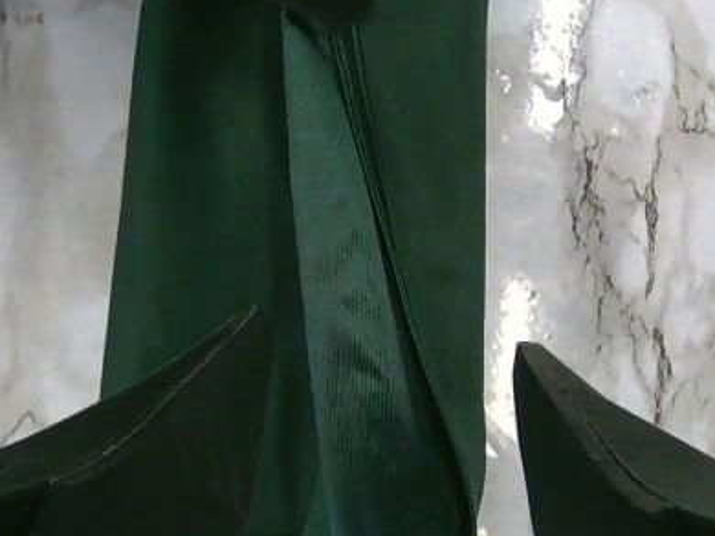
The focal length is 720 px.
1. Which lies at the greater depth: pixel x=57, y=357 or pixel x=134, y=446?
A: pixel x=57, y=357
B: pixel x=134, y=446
A
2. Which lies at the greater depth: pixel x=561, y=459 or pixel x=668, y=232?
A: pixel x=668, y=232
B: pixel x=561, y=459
A
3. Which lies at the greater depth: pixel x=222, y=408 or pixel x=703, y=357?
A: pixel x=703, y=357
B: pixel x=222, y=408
A
